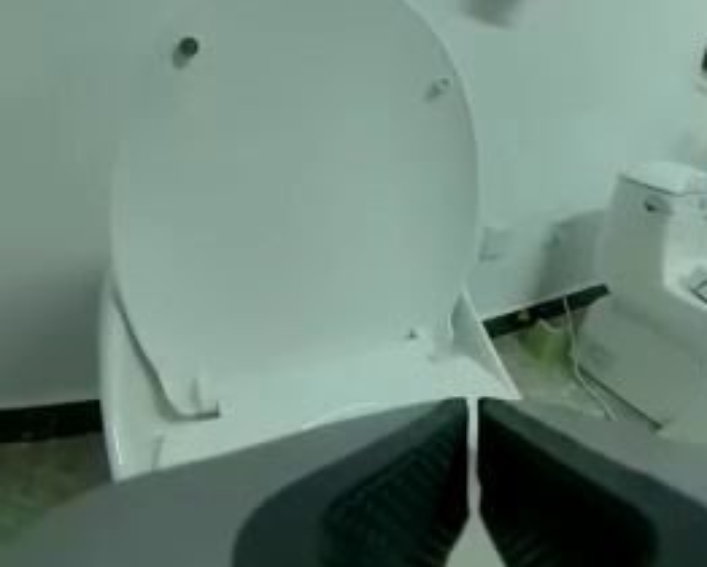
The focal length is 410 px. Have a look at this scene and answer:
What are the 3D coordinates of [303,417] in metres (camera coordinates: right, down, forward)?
(-0.048, 0.124, 0.390)

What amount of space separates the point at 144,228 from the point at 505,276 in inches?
37.66

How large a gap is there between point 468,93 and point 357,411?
63.3 cm

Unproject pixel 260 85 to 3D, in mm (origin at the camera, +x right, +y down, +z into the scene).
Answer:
(-87, -166, 331)

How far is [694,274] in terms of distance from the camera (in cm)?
74.4

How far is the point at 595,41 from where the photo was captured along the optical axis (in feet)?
2.47

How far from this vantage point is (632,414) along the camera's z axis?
37.28 inches

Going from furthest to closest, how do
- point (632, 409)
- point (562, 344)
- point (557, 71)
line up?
point (562, 344) > point (632, 409) > point (557, 71)

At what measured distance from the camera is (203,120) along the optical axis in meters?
0.33

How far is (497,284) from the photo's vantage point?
1087 mm

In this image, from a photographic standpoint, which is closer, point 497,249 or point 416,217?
point 416,217

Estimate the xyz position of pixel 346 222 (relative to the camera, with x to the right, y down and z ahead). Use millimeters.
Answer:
(-8, -61, 416)

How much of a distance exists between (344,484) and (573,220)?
122.3 centimetres

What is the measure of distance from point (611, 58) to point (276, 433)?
1101 millimetres

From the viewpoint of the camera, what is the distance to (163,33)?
0.28m

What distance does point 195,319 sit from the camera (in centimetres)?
38.1

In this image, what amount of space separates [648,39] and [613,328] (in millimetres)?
864

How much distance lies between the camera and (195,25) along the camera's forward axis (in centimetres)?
29.0

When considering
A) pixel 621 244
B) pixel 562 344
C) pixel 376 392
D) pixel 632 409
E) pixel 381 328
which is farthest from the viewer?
pixel 562 344

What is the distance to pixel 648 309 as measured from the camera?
840 millimetres

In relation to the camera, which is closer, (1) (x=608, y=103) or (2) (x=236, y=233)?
(2) (x=236, y=233)

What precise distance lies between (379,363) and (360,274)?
0.328ft

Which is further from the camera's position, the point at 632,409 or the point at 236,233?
the point at 632,409
